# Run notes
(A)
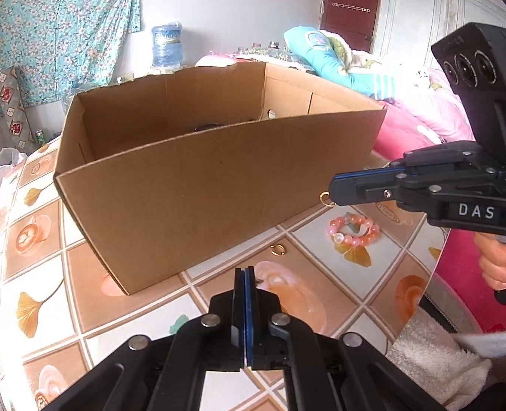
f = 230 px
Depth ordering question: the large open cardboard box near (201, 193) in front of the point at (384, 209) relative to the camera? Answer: Yes
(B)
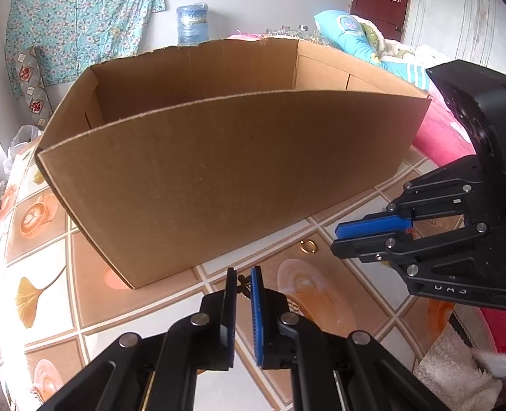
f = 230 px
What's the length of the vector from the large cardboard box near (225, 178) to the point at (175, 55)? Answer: 22.2 cm
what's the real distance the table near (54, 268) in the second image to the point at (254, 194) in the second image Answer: 17.6 cm
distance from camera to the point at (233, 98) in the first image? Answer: 34.3 cm
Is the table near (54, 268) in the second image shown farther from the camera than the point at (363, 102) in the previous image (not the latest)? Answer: No
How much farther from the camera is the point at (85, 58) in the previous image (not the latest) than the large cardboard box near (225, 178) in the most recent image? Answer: 104.9 cm
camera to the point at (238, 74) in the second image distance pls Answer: 28.3 cm
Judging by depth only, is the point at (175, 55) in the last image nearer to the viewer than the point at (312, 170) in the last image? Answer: No
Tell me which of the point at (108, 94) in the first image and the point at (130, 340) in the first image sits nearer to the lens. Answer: The point at (130, 340) in the first image
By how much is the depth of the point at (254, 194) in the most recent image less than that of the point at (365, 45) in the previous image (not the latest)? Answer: 190.8 cm
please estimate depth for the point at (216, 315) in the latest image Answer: 8.0 cm
